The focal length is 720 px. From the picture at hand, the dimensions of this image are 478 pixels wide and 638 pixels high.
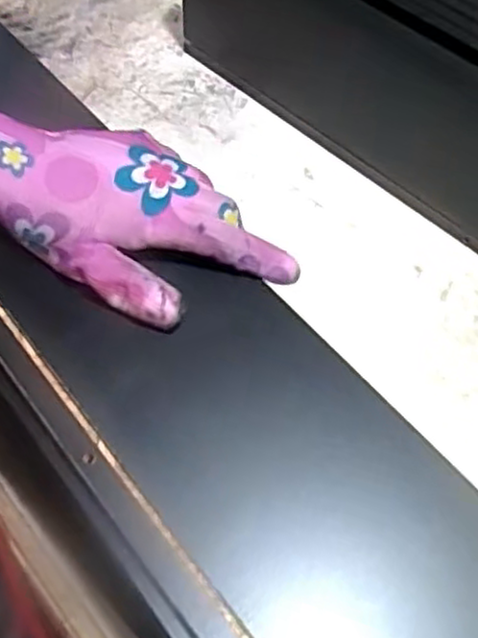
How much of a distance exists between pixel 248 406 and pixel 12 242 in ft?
0.508

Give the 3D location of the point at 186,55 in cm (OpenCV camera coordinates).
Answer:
(-5.1, -25.8, 68.3)

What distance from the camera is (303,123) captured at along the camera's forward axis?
63.8cm

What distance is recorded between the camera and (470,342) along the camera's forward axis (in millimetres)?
540

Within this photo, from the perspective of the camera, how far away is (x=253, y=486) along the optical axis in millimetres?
336

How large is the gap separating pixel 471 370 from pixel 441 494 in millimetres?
209

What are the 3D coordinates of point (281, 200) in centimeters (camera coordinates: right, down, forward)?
(3.5, -9.9, 60.2)

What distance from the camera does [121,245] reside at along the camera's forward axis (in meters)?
0.362

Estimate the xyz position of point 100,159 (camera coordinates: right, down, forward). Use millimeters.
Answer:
(-72, -83, 366)

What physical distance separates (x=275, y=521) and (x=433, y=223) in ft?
1.095

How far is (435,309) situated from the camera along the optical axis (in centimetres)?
55.5

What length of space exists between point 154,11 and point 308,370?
50.8 cm

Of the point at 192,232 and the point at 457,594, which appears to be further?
the point at 192,232

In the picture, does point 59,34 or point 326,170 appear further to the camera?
point 59,34

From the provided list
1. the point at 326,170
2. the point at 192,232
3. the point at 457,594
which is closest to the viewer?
the point at 457,594

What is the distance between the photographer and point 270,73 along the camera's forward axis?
26.20 inches

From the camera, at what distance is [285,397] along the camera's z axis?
0.349 m

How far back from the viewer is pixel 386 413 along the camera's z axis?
349mm

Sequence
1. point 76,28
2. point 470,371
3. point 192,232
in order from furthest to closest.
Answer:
point 76,28 → point 470,371 → point 192,232

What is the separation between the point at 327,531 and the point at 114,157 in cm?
20.8

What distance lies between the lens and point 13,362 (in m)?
0.349

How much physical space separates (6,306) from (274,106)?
1.227 feet

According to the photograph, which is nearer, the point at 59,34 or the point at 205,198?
the point at 205,198
